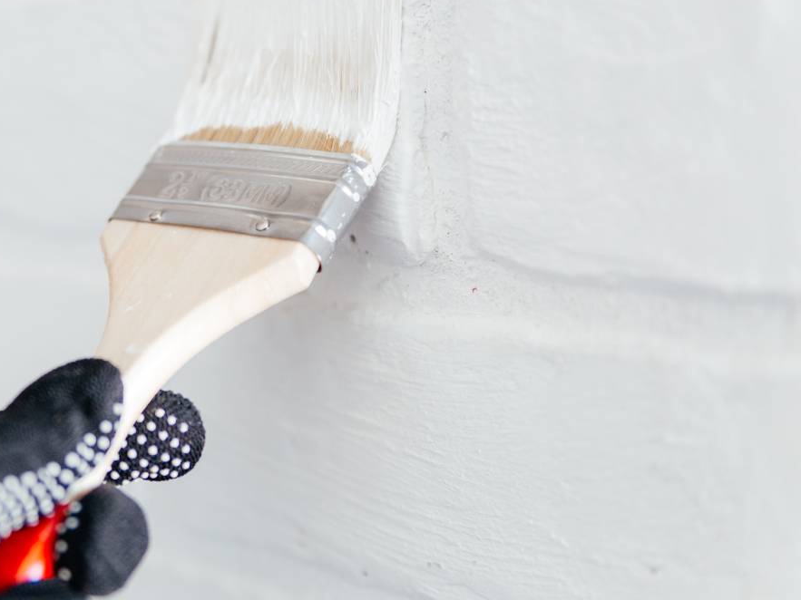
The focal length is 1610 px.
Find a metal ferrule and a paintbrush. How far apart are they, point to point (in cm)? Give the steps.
Metal ferrule: pixel (251, 191), depth ≈ 49.5 cm
Paintbrush: pixel (250, 170), depth ≈ 50.1 cm
Offset in the image plane ≈ 0.7 cm
Depth offset = 50.1 − 49.5 = 0.6 cm
Distance = √(offset in the image plane² + depth offset²) = √(0.7² + 0.6²) = 0.9 cm
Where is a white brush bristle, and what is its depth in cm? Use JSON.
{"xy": [300, 63], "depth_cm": 52.2}
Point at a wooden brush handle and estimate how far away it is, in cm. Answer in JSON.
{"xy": [185, 300], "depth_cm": 47.8}
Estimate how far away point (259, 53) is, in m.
0.535
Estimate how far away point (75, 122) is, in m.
0.607
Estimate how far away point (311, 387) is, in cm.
55.4
